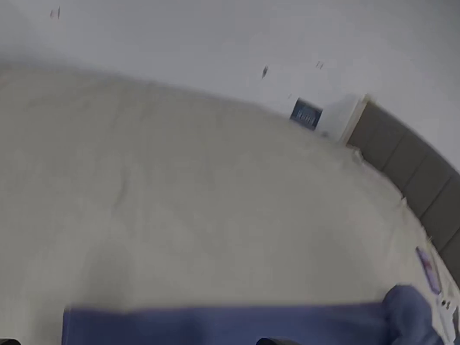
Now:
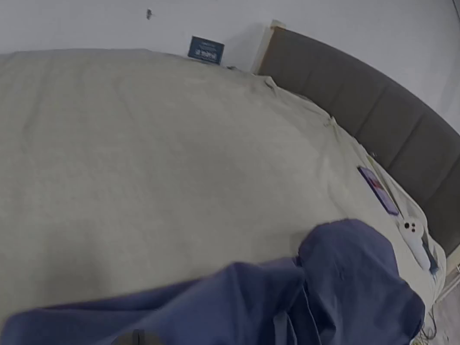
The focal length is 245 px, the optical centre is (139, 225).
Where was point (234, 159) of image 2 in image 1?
[337, 231]
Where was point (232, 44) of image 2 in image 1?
[328, 111]
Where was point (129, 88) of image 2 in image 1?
[264, 153]
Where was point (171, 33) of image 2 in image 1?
[279, 93]
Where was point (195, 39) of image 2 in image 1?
[299, 101]
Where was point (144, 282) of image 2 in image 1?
[298, 302]
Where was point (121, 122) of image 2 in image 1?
[268, 187]
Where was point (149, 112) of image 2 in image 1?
[282, 180]
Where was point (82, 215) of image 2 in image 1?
[264, 254]
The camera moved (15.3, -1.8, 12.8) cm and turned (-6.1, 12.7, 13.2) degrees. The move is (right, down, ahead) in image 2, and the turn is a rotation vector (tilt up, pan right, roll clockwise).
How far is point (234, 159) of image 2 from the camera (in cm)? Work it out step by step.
In image 1: (337, 231)
Lens distortion: too large to triangulate
Depth by eye: about 33.8 cm
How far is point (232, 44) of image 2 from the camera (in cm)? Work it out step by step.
In image 1: (328, 111)
Lens distortion: too large to triangulate
Depth by eye: about 91.8 cm
